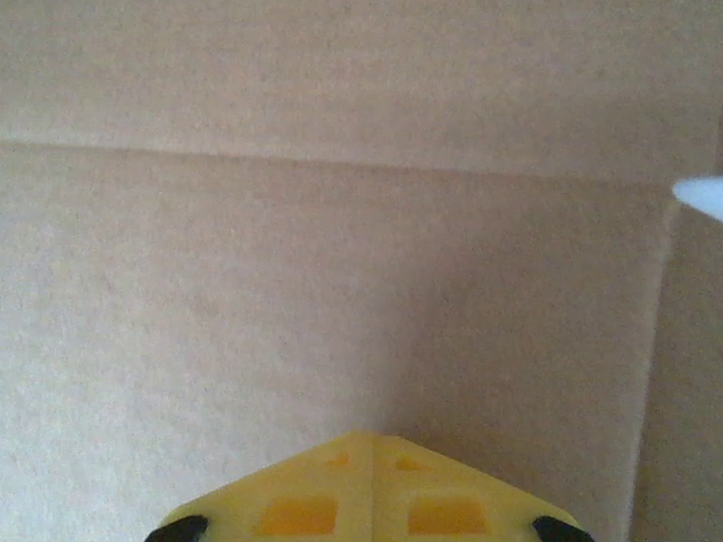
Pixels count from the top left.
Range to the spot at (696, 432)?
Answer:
8.2 cm
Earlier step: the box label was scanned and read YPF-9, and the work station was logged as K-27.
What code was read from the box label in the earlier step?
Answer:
The box label read YPF-9.
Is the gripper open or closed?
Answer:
The gripper is closed, with its two fingers touching.
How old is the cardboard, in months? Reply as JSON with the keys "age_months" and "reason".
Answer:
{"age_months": null, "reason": "The age of the cardboard can't be told from a photo."}
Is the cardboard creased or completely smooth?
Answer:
Creased
